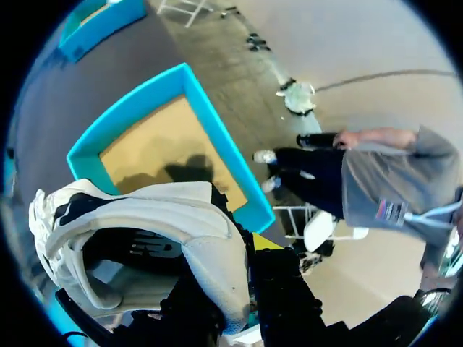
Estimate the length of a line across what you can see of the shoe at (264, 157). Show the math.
Real size ≈ 19.1 cm
Opposite edges: (253, 157), (275, 157)
Size in pixels = 275 - 253 = 22 px
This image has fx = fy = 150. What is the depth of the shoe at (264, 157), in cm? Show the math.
Distance = focal length · real size / size in pixels = 150 · 19.1 / 22 = 130.2 cm
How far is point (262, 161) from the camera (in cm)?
126.6
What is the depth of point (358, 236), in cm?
102.5
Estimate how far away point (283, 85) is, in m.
1.265
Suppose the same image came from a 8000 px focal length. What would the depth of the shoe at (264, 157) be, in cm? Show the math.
Distance = focal length · real size / size in pixels = 8000 · 19.1 / 22 = 6945.5 cm
